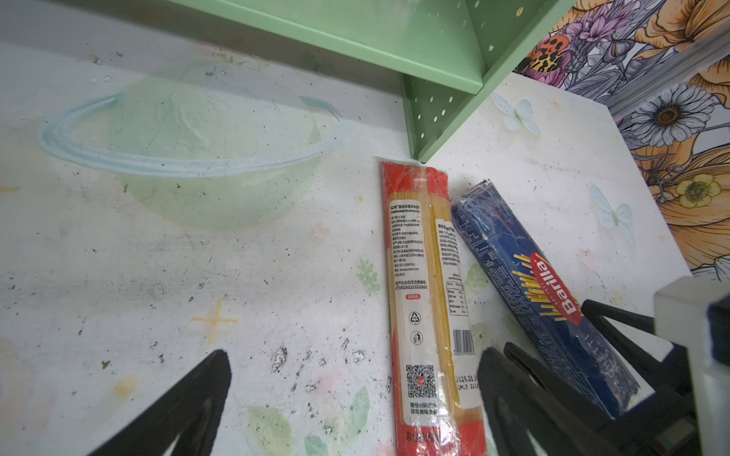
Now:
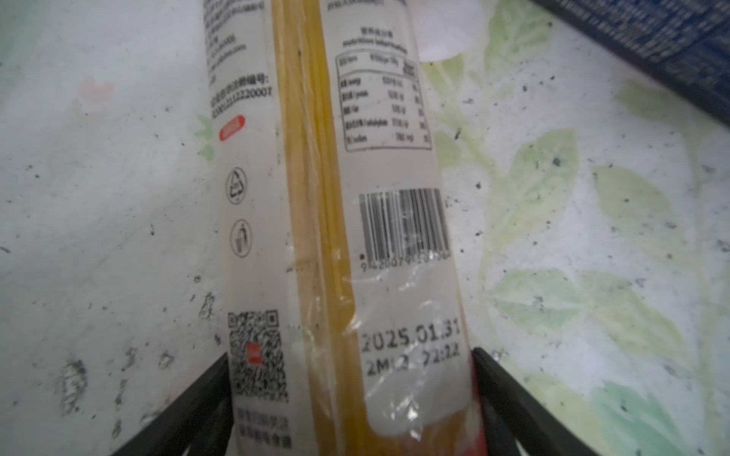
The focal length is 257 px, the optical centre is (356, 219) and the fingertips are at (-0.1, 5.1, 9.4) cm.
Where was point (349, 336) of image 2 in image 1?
[452, 376]
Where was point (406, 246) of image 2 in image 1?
[464, 348]
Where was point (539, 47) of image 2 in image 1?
[482, 288]
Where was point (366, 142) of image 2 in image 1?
[455, 313]
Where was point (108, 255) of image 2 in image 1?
[309, 303]
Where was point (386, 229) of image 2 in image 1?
[459, 342]
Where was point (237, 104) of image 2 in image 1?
[416, 289]
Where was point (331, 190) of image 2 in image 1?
[446, 326]
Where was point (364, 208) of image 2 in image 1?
[454, 334]
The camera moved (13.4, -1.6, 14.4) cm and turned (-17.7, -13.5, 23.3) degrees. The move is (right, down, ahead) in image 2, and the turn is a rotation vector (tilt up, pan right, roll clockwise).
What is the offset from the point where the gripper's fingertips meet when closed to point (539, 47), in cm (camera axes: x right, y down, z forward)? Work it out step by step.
Match in image 1: (482, 288)
Lens distortion: small, but non-square pixels can throw off triangulation
Depth ≈ 11.7 cm
Right of the camera ≈ 8.4 cm
Down from the camera ≈ -7.3 cm
From the fingertips = (right, down, depth) - fingertips = (8.4, -7.3, 11.7) - (-0.1, 5.1, 9.4) = (8.5, -12.4, 2.3) cm
Between the fingers? no
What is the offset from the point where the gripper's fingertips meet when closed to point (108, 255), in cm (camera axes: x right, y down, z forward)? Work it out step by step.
Match in image 1: (309, 303)
Lens distortion: small
With the camera's turn undone = (309, 303) rotated by (17.7, 13.5, -23.3) degrees = (389, 221)
Shift in x = 389 - 108 = 281 px
Pixels from centre = 389 - 356 = 33 px
Depth = (focal length * move right - pixels from centre * move ahead) / shift = (257 * 13.4 - 33 * 14.4) / 281 = (3443.8 - 475.2) / 281 = 2968.6 / 281 = 10.6 cm
Right of the camera = (x - centre x) * depth / focal length = (108 - 356) * 10.6 / 257 = -10.2 cm
Down from the camera = (y - centre y) * depth / focal length = (255 - 219) * 10.6 / 257 = 1.5 cm
From the fingertips = (right, down, depth) - fingertips = (-10.2, 1.5, 10.6) - (-0.1, 5.1, 9.4) = (-10.1, -3.6, 1.2) cm
Between the fingers? no
